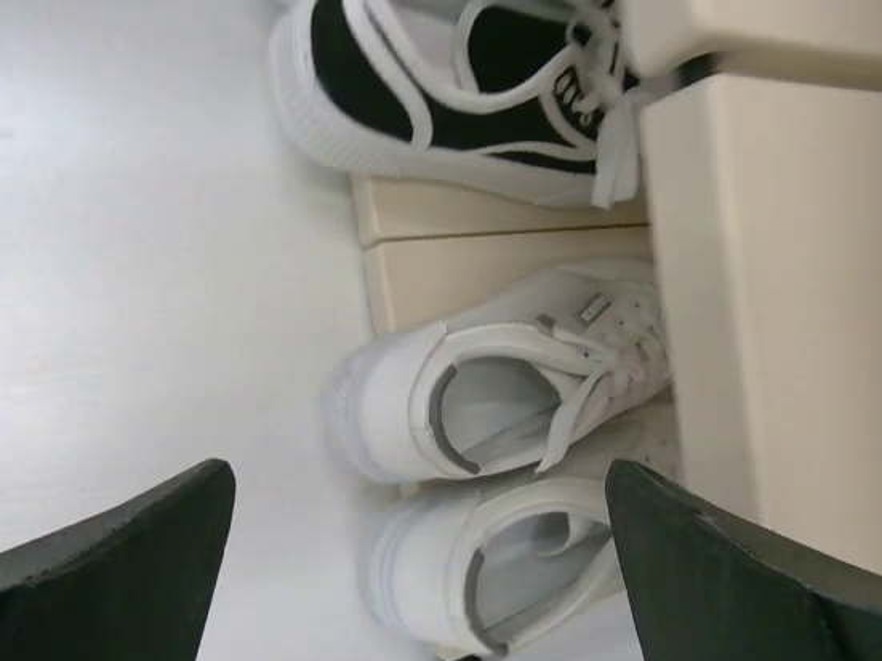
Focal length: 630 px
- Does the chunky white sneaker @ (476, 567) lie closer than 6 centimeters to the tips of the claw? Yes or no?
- no
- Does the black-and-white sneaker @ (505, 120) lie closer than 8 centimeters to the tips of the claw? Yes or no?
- no
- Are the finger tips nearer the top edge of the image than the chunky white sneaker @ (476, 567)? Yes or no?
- yes
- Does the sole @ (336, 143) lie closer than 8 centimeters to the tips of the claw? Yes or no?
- no
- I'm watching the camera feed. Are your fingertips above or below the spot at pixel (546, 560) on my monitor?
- above
